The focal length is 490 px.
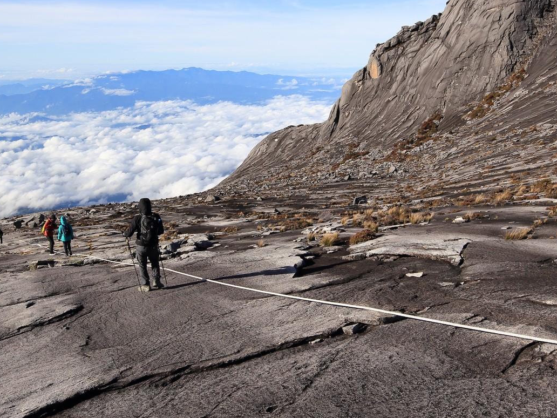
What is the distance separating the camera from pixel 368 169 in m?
55.4

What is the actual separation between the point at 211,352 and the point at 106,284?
7.02m

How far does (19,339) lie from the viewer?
10.4 m

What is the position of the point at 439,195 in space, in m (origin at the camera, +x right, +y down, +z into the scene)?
(9.71, -0.85, 30.02)

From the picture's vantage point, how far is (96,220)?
4150 cm

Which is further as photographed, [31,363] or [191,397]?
[31,363]

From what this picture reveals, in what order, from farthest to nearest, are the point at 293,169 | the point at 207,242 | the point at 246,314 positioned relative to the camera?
1. the point at 293,169
2. the point at 207,242
3. the point at 246,314

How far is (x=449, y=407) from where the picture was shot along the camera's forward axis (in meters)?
6.19

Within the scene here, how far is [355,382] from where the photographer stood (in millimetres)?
7046

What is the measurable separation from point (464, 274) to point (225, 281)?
5.97 m

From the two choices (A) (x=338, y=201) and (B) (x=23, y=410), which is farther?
(A) (x=338, y=201)

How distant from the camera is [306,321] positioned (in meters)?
9.54

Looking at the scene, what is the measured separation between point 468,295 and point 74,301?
30.9ft

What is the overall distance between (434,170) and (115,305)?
38.8 m

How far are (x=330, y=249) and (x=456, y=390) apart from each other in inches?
367

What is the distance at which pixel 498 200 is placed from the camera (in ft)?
74.0

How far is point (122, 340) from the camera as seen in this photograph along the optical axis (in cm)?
966

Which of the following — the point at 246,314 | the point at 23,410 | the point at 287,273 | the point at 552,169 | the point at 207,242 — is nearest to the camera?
the point at 23,410

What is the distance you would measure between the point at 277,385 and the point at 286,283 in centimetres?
522

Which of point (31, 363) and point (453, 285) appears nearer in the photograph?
point (31, 363)

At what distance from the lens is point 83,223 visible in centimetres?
4002

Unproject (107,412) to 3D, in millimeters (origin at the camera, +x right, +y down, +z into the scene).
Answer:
(-2373, 2794, 6853)

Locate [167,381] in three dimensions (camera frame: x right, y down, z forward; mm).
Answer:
(-1729, 2640, 7657)
